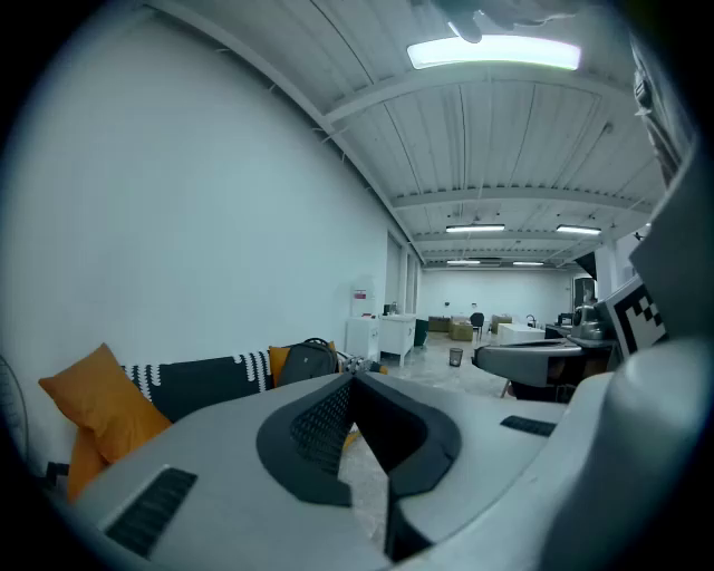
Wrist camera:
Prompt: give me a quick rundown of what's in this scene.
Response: it's a fisheye view of a big white room with a ribbed ceiling and bright strip lights, with part of a grey gripper filling the foreground. on the left there are orange cushions, a dark patterned textile and a dark backpack along the wall. farther back you can see white cabinets, a bin, a chair and some tables.

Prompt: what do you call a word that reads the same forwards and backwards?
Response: it's called a palindrome.

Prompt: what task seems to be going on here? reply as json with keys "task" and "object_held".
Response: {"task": "unclear, the gripper isn't visibly handling anything", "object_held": null}

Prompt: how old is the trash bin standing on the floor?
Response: can't tell from a photo

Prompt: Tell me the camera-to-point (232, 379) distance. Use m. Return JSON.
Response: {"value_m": 0.79}

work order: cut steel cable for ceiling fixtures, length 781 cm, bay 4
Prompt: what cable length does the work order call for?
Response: it calls for 781 cm of steel cable.

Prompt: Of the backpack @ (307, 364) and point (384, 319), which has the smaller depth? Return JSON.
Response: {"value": "backpack @ (307, 364)"}

